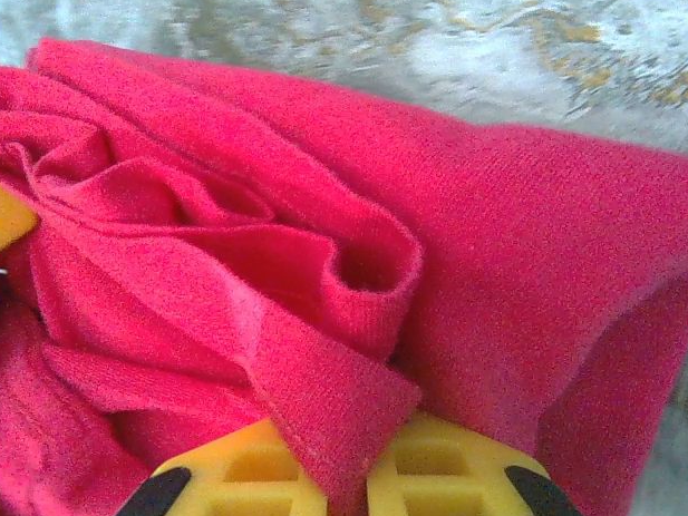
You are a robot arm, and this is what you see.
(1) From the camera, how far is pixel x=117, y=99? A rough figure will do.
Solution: Pixel x=117, y=99 appears at a camera distance of 4 inches.
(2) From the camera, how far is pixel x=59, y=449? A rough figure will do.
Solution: Pixel x=59, y=449 appears at a camera distance of 4 inches.
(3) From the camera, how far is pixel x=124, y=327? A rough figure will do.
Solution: Pixel x=124, y=327 appears at a camera distance of 4 inches.
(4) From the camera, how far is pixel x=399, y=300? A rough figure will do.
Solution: Pixel x=399, y=300 appears at a camera distance of 3 inches.
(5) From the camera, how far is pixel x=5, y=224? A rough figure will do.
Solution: Pixel x=5, y=224 appears at a camera distance of 5 inches.
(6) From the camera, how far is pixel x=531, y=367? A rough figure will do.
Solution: Pixel x=531, y=367 appears at a camera distance of 3 inches.
